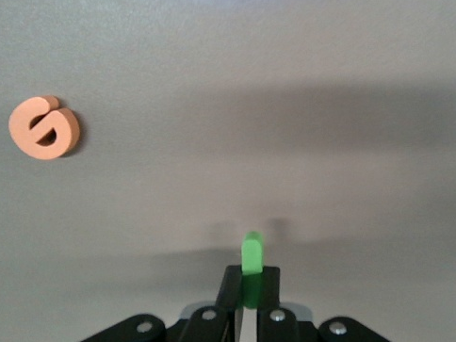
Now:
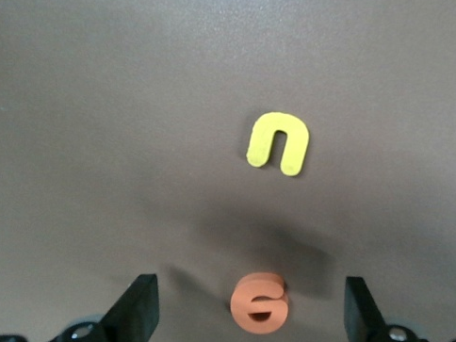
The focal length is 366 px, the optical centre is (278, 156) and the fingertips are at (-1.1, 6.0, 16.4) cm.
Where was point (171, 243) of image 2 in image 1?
out of view
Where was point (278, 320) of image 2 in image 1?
[63, 142]
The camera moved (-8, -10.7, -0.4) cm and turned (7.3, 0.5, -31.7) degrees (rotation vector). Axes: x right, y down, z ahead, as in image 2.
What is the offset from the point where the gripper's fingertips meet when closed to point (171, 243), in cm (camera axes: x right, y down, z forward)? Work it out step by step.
Same point in image 1: out of view, so can't triangulate
Depth by eye ≈ 16.6 cm
Right of the camera = (x − centre x) × depth / focal length = (171 − 278) × 16.6 / 366 = -4.9 cm
Down from the camera = (y − centre y) × depth / focal length = (243 − 156) × 16.6 / 366 = 3.9 cm
From the fingertips = (right, down, depth) − fingertips = (-4.9, 3.9, 16.6) − (-1.1, 6.0, 16.4) = (-3.8, -2.1, 0.2) cm
Between the fingers? no
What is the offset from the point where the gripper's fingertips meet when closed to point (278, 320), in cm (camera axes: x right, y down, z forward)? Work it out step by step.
Same point in image 1: (63, 142)
Lens distortion: small
Without the rotation = (63, 142) rotated by (-7.3, -0.5, 31.7) degrees = (89, 76)
Shift in y = 76 − 320 = -244 px
Pixels from centre = 76 − 156 = -80 px
Depth = (focal length × move down − pixels from centre × move ahead) / shift = (366 × (-10.7) − (-80) × (-0.4)) / (-244) = (-3916.2 − 32) / (-244) = -3948.2 / (-244) = 16.2 cm
Right of the camera = (x − centre x) × depth / focal length = (278 − 278) × 16.2 / 366 = 0.0 cm
Down from the camera = (y − centre y) × depth / focal length = (320 − 156) × 16.2 / 366 = 7.3 cm
From the fingertips = (right, down, depth) − fingertips = (0.0, 7.3, 16.2) − (-1.1, 6.0, 16.4) = (1.1, 1.3, -0.2) cm
Between the fingers? maybe
